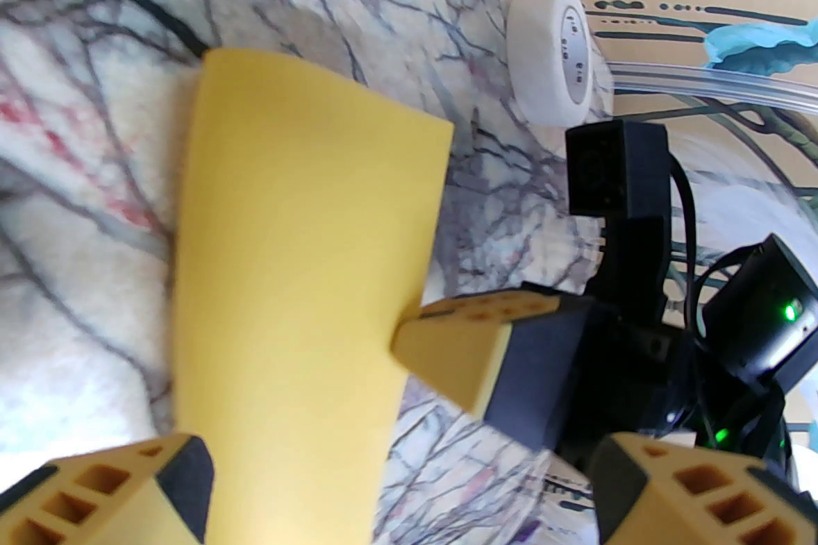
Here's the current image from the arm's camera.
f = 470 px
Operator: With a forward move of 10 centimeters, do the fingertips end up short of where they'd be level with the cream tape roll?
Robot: Yes.
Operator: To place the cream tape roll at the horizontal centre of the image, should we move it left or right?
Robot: Left.
